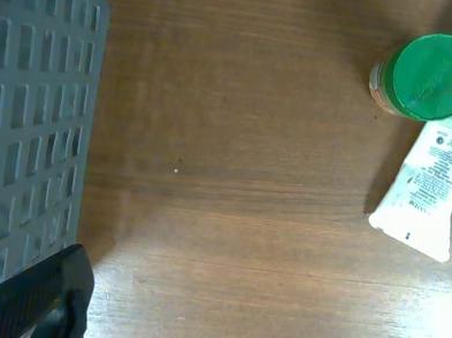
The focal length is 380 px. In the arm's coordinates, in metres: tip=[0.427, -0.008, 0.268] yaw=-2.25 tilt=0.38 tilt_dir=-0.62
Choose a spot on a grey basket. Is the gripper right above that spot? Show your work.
Grey basket: at (9, 10)
Where the gripper would land: (284, 145)
Gap right in the image ≈ -0.151 m
Gap up in the image ≈ 0.091 m
Image right, in the arm's axes = (cos(yaw), sin(yaw)) = (cos(-2.25), sin(-2.25)) = (-0.628, -0.778)
Image up, in the arm's axes = (-sin(yaw), cos(yaw)) = (0.778, -0.628)
Move = gap right × image right + gap up × image up = -0.151 × (-0.628, -0.778) + 0.091 × (0.778, -0.628) = (0.166, 0.060) m
Goal = tip + move = (0.427, -0.008) + (0.166, 0.060) = (0.593, 0.052) m
Distance to move = √(0.166² + 0.060²) = 0.177 m
Lined up (within 0.02 m)? 0.177 ≥ 0.02, so no
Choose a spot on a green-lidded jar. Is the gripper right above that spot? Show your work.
Green-lidded jar: at (423, 83)
Where the gripper would land: (284, 145)
Gap right in the image ≈ 0.104 m
Gap up in the image ≈ 0.057 m
Image right, in the arm's axes = (cos(yaw), sin(yaw)) = (cos(-2.25), sin(-2.25)) = (-0.628, -0.778)
Image up, in the arm's axes = (-sin(yaw), cos(yaw)) = (0.778, -0.628)
Move = gap right × image right + gap up × image up = 0.104 × (-0.628, -0.778) + 0.057 × (0.778, -0.628) = (-0.021, -0.117) m
Goal = tip + move = (0.427, -0.008) + (-0.021, -0.117) = (0.406, -0.125) m
Distance to move = √((-0.021)² + (-0.117)²) = 0.119 m
Lined up (within 0.02 m)? 0.119 ≥ 0.02, so no
